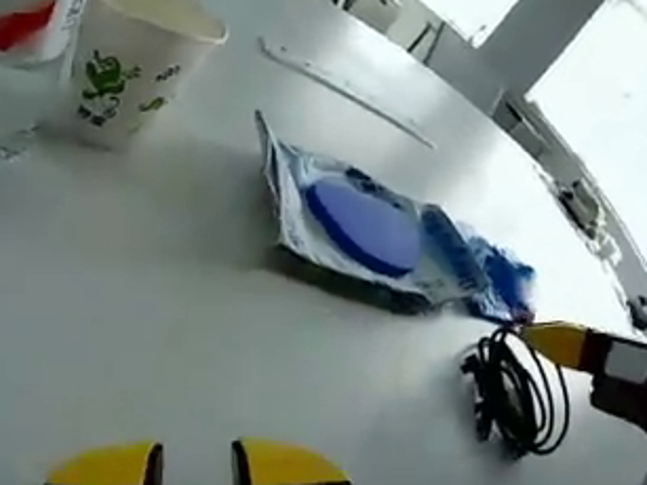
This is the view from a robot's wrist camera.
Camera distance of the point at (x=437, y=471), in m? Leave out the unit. 0.230
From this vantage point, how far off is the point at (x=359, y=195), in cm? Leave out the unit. 33.9
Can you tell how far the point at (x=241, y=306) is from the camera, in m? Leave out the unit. 0.209
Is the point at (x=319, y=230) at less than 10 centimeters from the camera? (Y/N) N
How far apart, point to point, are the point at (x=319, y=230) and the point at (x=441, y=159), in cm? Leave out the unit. 38.5
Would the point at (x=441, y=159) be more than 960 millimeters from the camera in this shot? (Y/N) N
